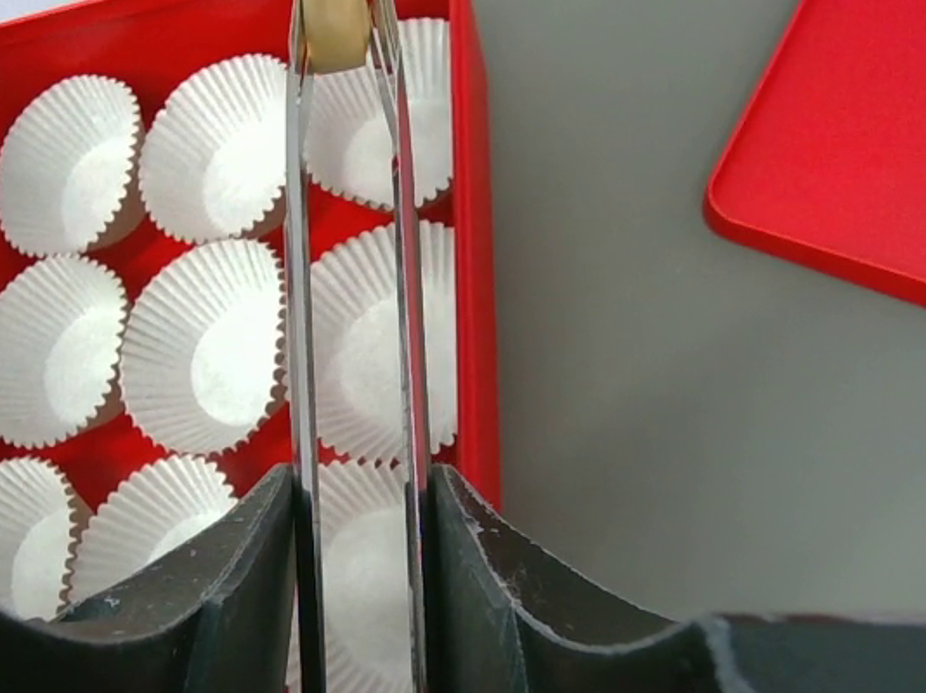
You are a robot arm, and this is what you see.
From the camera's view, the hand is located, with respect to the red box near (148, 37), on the right.
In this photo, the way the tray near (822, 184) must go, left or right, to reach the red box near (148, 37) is left.
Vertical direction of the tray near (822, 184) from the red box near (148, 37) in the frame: down
